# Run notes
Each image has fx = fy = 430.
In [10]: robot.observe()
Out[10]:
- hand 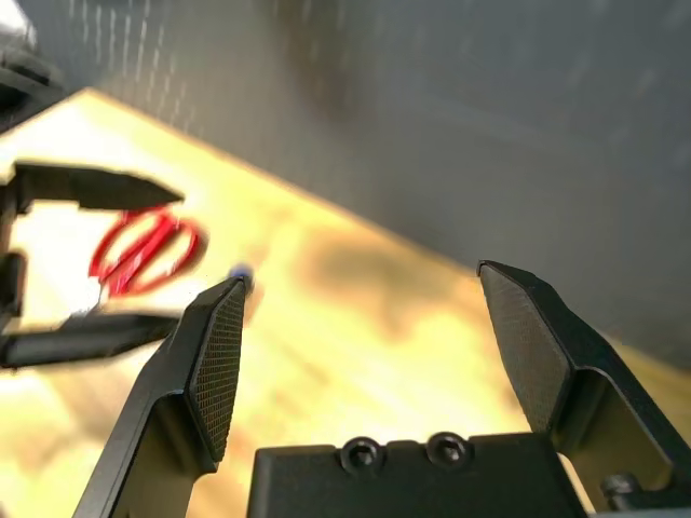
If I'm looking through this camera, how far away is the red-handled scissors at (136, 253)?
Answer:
roughly 12.7in
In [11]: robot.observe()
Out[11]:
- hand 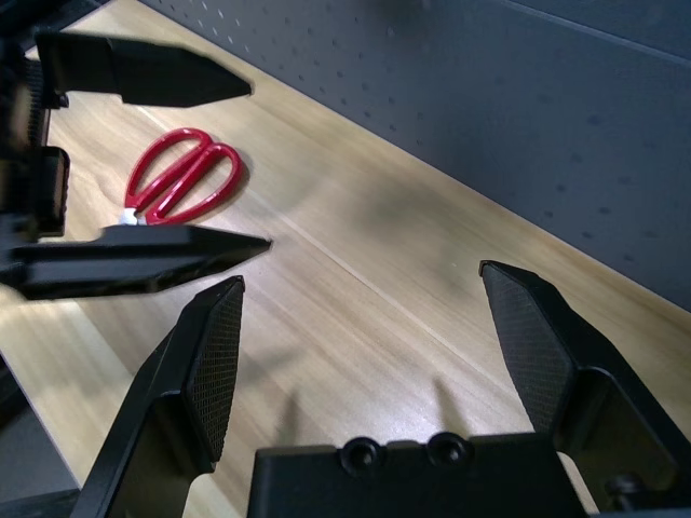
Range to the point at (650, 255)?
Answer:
roughly 8.3in
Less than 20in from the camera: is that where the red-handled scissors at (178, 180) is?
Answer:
yes
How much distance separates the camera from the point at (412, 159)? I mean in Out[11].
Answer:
roughly 11.4in
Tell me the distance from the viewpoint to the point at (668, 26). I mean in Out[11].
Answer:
roughly 5.4in
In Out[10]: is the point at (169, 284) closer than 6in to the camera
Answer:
no
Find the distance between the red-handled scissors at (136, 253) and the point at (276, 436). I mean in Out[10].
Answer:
roughly 7.0in
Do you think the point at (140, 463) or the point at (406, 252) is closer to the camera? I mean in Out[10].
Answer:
the point at (140, 463)
